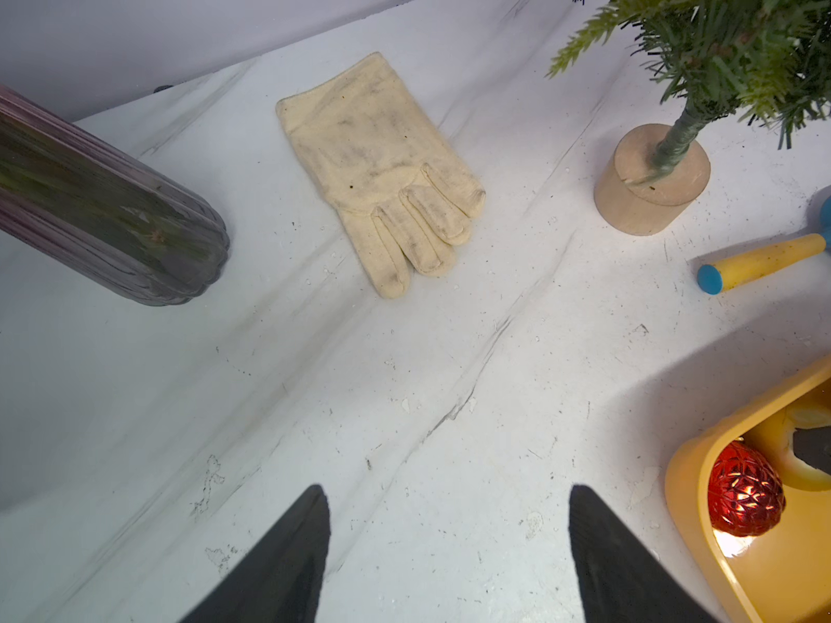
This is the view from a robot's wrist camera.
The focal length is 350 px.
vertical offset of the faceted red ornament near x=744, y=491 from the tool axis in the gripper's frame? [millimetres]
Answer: 118mm down
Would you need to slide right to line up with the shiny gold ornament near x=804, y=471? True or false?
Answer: true
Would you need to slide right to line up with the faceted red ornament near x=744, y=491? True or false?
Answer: true
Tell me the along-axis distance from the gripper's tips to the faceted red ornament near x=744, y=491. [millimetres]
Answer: 91mm
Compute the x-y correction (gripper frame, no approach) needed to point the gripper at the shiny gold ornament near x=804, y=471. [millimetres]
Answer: 239mm right and 113mm down
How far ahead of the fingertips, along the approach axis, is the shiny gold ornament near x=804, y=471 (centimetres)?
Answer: 10.2cm
